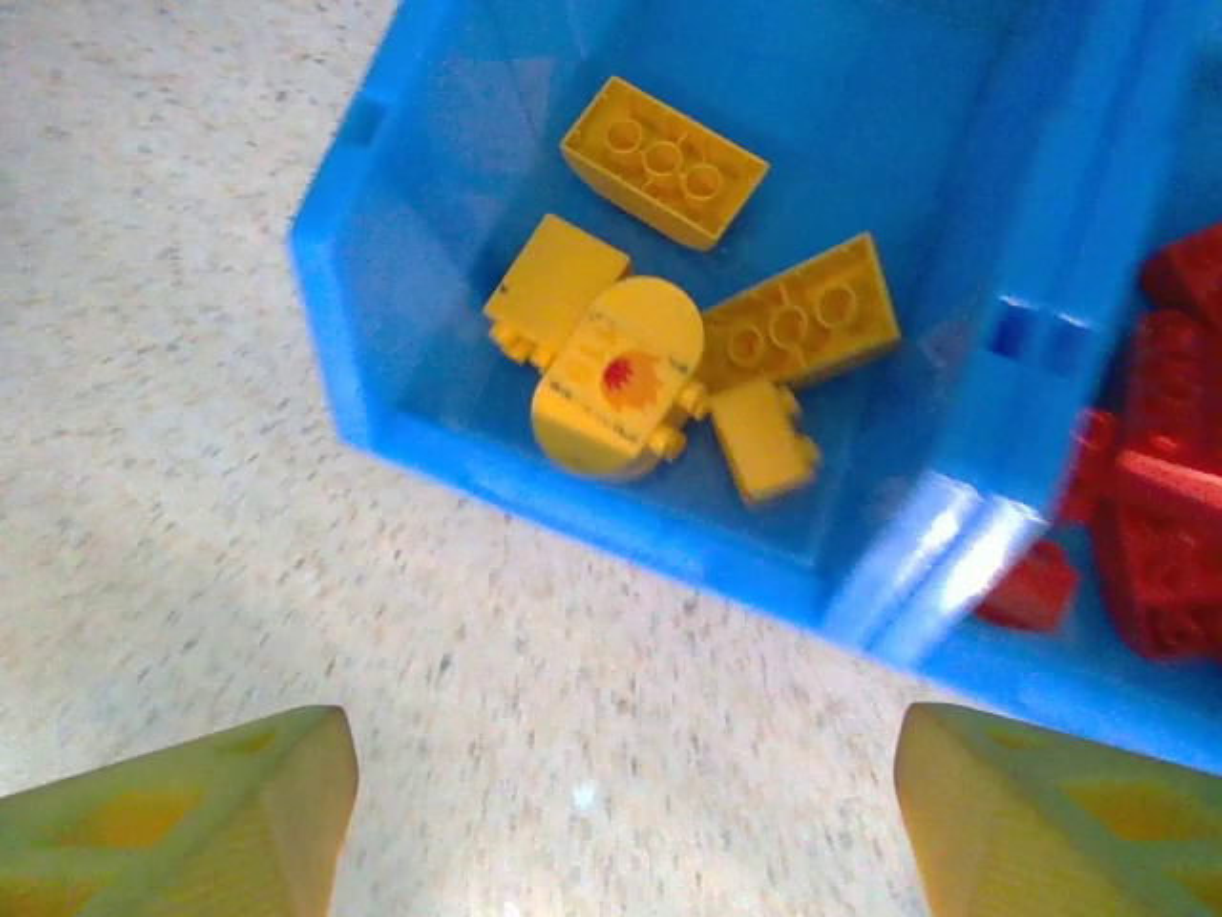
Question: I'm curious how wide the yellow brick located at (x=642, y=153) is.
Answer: 36 mm

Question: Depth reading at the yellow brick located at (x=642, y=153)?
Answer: 249 mm

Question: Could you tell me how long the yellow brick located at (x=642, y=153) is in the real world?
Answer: 64 mm

